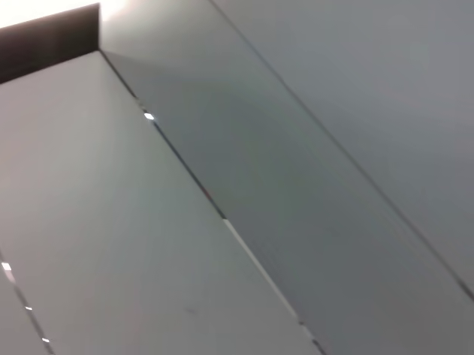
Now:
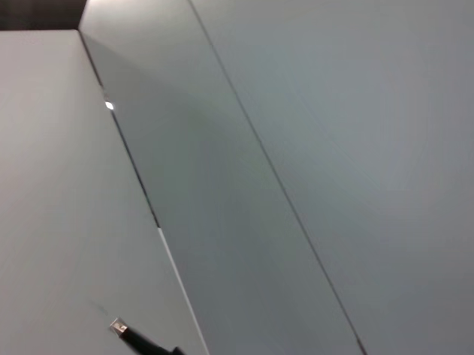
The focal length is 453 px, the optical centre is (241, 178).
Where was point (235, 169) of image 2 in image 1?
[285, 143]
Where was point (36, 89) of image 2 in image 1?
[76, 118]
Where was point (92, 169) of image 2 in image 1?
[148, 181]
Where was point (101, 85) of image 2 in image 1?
[135, 97]
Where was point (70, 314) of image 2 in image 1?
[164, 325]
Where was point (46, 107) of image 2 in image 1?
[90, 133]
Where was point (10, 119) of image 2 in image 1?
[60, 154]
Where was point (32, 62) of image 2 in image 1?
[65, 93]
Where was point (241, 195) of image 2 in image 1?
[299, 168]
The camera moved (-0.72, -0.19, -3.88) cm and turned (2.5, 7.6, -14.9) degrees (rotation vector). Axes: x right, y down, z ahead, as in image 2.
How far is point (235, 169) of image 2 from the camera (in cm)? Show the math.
Same point in image 1: (285, 143)
Lens distortion: small
With the camera's turn undone = (285, 143) rotated by (-2.5, -7.6, 14.9) degrees = (230, 167)
Parallax in x = 230 − 235 = -5 px, too small to triangulate
Depth by eye ≈ 76.7 cm
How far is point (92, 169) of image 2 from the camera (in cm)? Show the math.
Same point in image 1: (148, 181)
Lens distortion: small
With the camera's turn undone = (148, 181) rotated by (-2.5, -7.6, 14.9) degrees = (84, 168)
Parallax in x = 84 − 92 = -8 px, too small to triangulate
Depth by eye ≈ 98.3 cm
